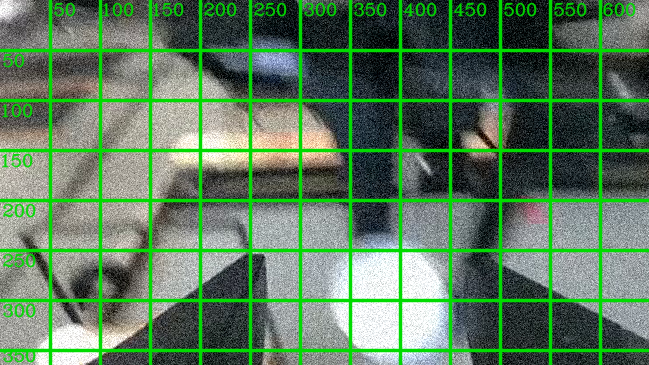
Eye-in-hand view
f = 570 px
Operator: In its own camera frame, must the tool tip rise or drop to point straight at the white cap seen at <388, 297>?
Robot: Down.
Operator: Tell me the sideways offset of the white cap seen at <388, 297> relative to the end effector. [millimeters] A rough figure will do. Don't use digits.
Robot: Right by seven millimetres.
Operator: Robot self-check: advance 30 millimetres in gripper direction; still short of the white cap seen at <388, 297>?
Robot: No.
